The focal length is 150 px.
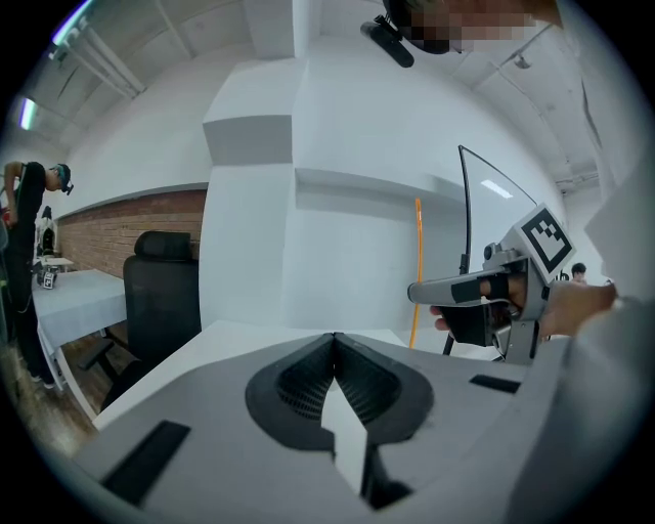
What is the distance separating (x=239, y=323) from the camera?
1.905 feet

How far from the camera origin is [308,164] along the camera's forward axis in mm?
631

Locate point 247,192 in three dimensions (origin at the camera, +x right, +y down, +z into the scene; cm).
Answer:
(-35.2, -28.6, 58.6)

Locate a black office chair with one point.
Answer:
(162, 298)

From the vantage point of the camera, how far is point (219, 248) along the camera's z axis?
582 mm

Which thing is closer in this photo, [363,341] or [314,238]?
[363,341]

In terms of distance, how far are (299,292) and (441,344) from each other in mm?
1093

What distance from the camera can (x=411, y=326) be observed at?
87.4 cm

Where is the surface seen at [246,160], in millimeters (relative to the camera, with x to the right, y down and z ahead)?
(-369, -442, 566)

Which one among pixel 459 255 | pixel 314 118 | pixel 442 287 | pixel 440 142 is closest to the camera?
pixel 442 287

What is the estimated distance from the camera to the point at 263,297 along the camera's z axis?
60.0 centimetres

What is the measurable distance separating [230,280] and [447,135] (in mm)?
1529

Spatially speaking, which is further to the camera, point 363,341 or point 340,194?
point 340,194

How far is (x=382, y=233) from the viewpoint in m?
0.836

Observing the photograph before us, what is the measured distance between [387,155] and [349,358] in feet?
2.864

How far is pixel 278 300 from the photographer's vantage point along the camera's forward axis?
605 mm

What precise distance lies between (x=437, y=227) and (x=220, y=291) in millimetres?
1256

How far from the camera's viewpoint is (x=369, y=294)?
33.09 inches
